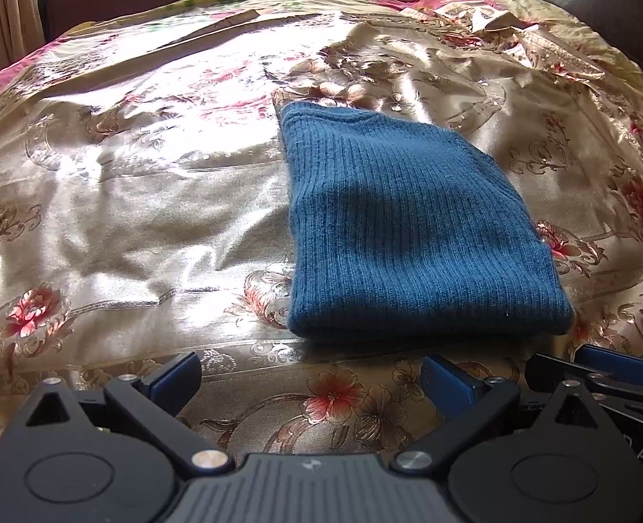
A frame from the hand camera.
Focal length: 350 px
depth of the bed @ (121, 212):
10.3 inches
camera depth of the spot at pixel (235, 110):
14.4 inches
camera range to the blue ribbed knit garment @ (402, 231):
8.0 inches
